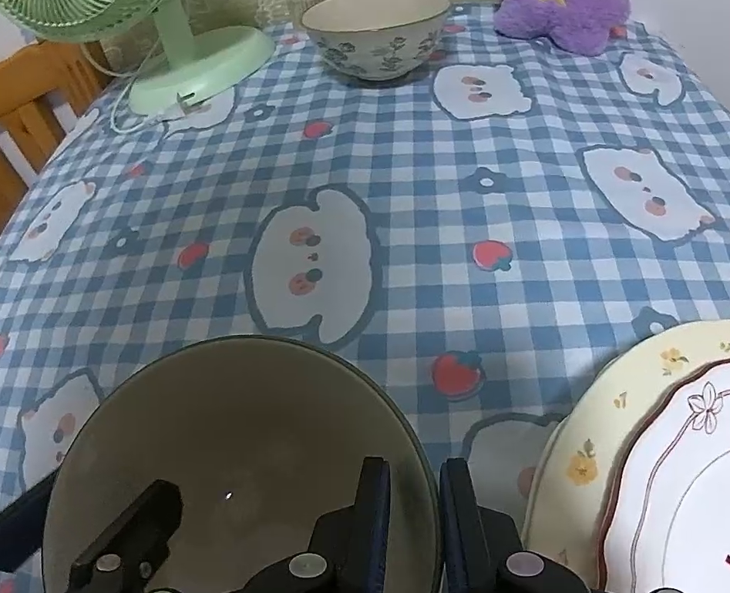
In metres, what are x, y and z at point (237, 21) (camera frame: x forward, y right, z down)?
(0.526, -0.170, -0.357)

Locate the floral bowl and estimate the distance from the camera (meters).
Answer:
(377, 34), 0.318 meters

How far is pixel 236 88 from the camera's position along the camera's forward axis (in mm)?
428

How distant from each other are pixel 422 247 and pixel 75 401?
0.754 feet

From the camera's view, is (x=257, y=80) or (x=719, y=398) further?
(x=257, y=80)

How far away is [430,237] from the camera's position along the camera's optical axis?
27.5 cm

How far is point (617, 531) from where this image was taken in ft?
0.413

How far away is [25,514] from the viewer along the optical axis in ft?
0.368

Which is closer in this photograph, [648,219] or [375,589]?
[375,589]

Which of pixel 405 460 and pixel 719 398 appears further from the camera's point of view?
pixel 719 398

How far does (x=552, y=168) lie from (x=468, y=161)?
0.058 metres

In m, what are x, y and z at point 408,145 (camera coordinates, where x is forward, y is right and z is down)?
(0.332, 0.030, -0.110)

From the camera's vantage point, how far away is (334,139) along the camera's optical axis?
347 mm

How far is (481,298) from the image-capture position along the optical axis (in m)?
0.245

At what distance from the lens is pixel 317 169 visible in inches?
12.95

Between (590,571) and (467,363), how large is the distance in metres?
0.118

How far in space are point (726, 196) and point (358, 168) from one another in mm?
273

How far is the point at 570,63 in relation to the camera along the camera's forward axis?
1.280 ft
